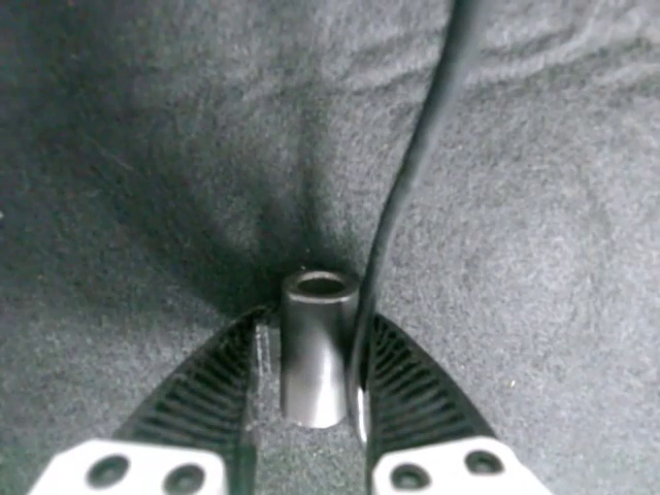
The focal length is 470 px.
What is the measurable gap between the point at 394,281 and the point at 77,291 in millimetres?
113

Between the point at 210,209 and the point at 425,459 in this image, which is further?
the point at 210,209

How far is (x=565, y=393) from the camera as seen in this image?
7.35 inches

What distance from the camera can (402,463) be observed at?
0.249ft

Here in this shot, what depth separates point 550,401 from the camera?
0.618ft

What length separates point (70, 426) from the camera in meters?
0.18

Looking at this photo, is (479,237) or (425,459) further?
(479,237)

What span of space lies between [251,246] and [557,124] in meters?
0.11

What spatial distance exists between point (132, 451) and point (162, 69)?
0.377ft

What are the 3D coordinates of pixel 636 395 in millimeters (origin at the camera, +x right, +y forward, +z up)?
(125, 187, -62)

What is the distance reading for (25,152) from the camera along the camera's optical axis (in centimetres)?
15.5

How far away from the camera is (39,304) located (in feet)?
0.55

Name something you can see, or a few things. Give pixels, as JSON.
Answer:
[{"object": "black cable", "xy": [413, 175]}]

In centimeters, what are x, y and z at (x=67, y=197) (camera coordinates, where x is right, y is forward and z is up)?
(-8.7, 15.9, 1.4)

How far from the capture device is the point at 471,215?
164 mm

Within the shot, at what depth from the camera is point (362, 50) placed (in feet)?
0.49

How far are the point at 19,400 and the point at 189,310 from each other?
0.08 m
